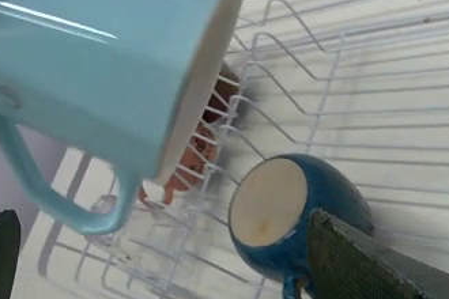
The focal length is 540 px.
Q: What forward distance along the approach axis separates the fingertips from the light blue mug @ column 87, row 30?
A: 4.1 cm from the fingertips.
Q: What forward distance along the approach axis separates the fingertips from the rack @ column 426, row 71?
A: 21.6 cm from the fingertips.
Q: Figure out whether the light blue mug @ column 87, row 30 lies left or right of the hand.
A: Left, that's it.
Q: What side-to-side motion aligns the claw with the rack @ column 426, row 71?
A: 19.7 cm to the right or so.
